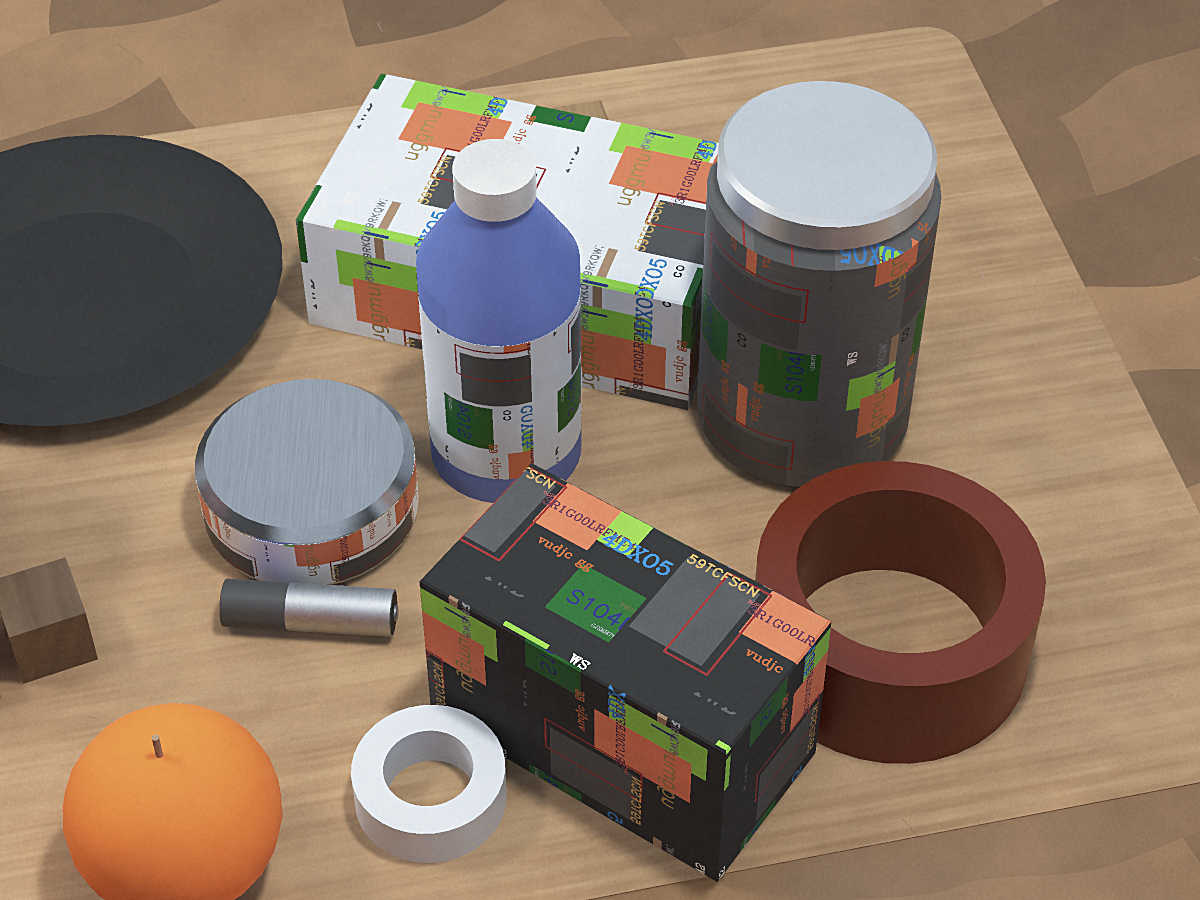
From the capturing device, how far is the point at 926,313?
101.8 cm

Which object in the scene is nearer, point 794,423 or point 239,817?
point 239,817

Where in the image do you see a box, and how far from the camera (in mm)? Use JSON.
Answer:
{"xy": [626, 667], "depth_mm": 794}

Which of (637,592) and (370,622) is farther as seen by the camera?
(370,622)

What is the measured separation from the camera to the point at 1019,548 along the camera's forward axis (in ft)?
2.854

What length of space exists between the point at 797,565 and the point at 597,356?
0.469ft

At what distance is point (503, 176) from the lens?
33.47 inches

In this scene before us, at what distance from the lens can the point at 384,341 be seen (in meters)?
1.006

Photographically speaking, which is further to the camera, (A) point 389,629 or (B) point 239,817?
(A) point 389,629

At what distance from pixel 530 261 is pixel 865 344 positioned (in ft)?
0.426

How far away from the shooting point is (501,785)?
32.91 inches

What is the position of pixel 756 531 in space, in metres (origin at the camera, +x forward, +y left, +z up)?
(0.937, -0.062, -0.032)

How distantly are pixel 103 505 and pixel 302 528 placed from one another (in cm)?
10.1

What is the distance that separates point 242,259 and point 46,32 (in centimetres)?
20.5

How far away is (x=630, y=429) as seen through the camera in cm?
97.3

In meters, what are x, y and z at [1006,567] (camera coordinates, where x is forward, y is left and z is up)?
(0.864, -0.148, -0.043)

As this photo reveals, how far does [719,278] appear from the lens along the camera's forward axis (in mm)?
891

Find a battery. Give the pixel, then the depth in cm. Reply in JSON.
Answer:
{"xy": [308, 607], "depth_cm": 89.1}

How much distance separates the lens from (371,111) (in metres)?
1.011
